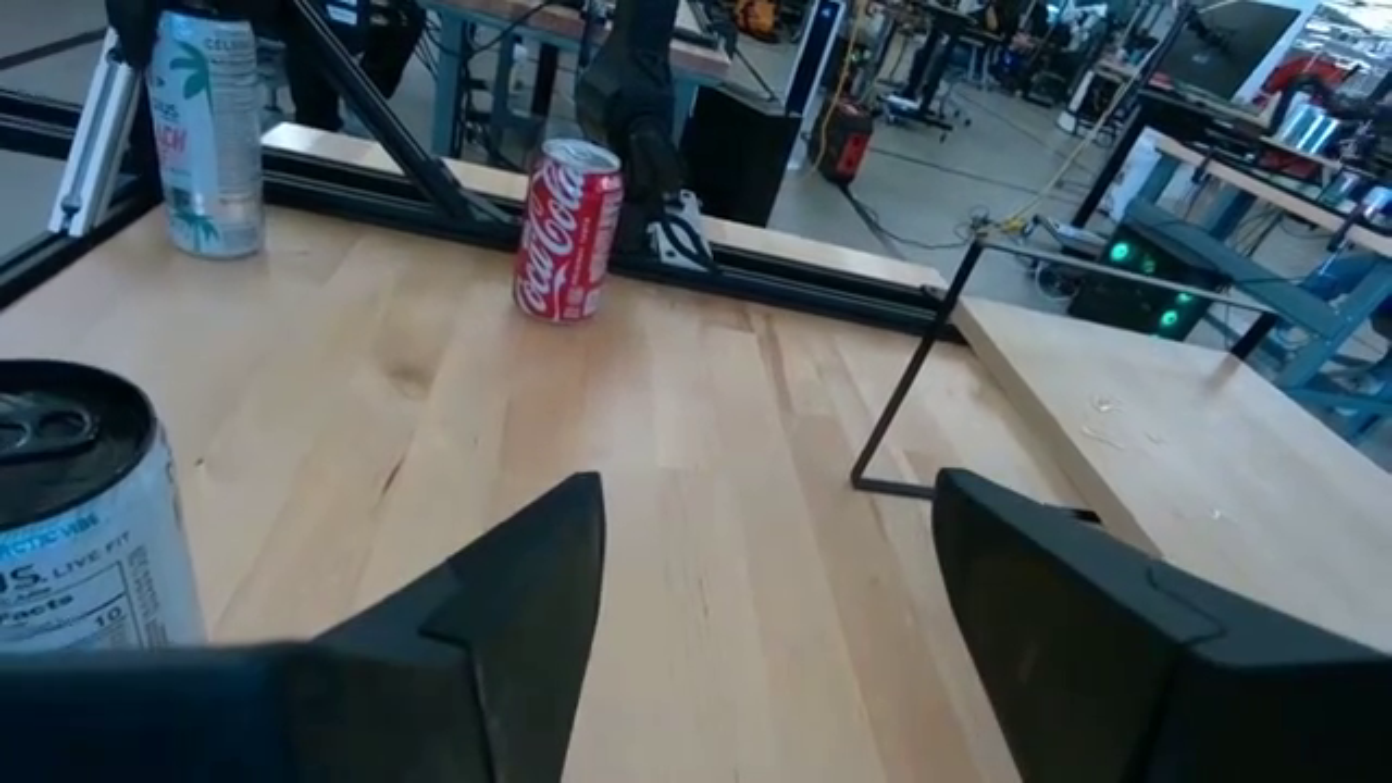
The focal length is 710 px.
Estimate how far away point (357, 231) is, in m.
0.584
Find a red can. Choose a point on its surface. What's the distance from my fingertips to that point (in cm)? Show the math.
Where the fingertips would meet: pixel (767, 514), depth: about 10.9 cm
Red can: pixel (577, 181), depth: about 48.3 cm
Ahead = object depth - fingertip depth = 48.3 - 10.9 = 37.4 cm
Right of the fingertips: about -9.4 cm
Down from the fingertips: about -16.4 cm
Straight-line distance = sqrt(ahead^2 + right^2 + down^2) = sqrt(37.4^2 + (-9.4)^2 + (-16.4)^2) = 41.9 cm
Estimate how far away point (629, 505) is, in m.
0.402
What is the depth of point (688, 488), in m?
0.428
